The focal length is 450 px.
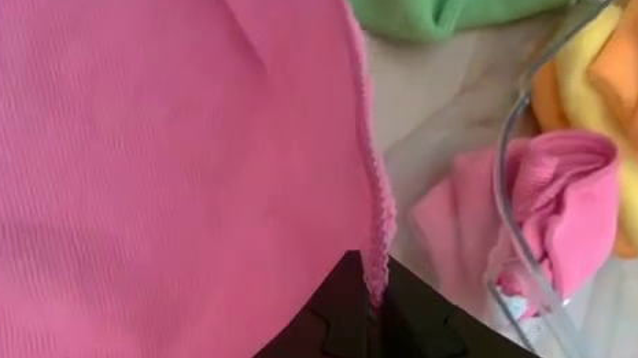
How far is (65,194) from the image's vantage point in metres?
0.18

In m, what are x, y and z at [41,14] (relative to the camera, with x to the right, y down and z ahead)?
(-0.114, -0.068, 0.185)

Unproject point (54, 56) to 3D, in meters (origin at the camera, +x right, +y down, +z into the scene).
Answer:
(-0.110, -0.051, 0.187)

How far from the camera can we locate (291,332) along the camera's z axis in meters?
0.07

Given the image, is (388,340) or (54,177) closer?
(388,340)

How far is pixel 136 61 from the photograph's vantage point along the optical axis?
19.6 centimetres

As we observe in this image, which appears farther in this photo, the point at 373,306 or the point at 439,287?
the point at 439,287

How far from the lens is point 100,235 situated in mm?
186

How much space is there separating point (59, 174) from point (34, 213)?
0.70 inches

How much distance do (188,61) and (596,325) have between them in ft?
0.99

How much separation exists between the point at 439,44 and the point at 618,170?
0.378 ft

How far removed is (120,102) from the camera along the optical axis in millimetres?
193

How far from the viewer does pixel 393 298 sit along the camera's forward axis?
0.08 m

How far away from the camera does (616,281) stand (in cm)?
29.9

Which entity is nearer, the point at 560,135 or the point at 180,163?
the point at 180,163

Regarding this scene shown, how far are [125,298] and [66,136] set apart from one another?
0.235 feet

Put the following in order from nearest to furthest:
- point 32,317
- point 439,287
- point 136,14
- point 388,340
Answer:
point 388,340 → point 32,317 → point 136,14 → point 439,287

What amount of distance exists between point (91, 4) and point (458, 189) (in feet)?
0.62

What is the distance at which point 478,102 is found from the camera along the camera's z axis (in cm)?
26.5

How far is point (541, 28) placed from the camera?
0.923 feet

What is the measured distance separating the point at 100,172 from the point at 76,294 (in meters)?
0.05

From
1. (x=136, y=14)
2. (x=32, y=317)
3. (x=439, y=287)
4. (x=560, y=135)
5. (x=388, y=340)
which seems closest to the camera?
(x=388, y=340)

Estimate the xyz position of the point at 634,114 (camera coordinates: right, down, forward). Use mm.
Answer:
(158, -32, 218)
